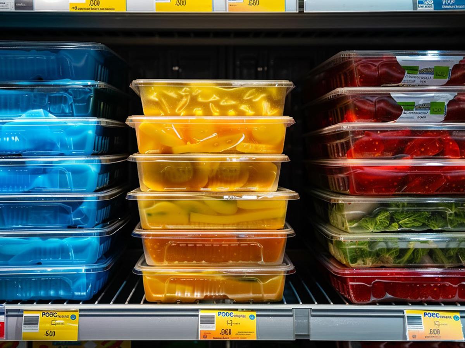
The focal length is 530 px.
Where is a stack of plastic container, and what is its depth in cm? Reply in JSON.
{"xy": [212, 189], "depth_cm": 59.8}
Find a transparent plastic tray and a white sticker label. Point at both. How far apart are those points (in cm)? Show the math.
Transparent plastic tray: at (212, 209), depth ≈ 59.3 cm
White sticker label: at (423, 106), depth ≈ 59.2 cm
Gap in the image plane ≈ 26.5 cm
Depth gap = 59.3 − 59.2 = 0.1 cm
Distance = √(gap in the image plane² + depth gap²) = √(26.5² + 0.1²) = 26.5 cm
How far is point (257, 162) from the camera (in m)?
0.599
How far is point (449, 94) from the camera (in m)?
0.591
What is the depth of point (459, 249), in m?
0.592
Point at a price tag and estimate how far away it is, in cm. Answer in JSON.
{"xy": [227, 324], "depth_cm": 56.6}
